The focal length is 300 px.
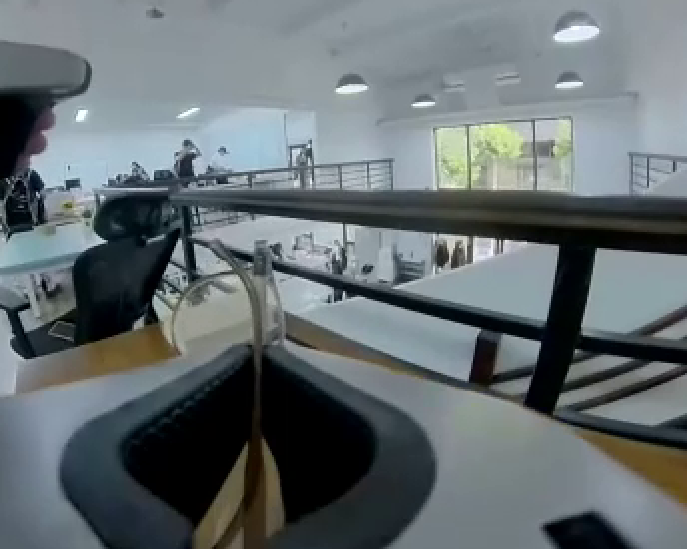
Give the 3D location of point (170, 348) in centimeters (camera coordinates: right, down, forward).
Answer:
(-34.9, 17.1, 57.8)

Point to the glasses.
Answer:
[226,298]

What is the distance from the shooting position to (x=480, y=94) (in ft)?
17.01

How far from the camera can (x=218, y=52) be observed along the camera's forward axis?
12.025 ft

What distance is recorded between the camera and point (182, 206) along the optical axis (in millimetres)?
1190

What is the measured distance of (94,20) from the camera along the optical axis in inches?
86.19

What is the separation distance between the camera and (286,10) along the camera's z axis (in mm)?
3523

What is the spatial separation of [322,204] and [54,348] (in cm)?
126.7

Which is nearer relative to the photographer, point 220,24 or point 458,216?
point 458,216

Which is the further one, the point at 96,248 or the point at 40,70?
the point at 96,248

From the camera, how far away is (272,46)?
164.14 inches

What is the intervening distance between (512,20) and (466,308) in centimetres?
588.5

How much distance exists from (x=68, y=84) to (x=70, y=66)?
0.01 metres

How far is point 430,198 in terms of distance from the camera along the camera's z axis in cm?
55.6

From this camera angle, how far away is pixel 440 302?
65.3 cm

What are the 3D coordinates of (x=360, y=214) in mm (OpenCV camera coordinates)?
(38, -124, 644)

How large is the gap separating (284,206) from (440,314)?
45.2 cm

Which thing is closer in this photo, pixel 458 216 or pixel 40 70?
pixel 40 70
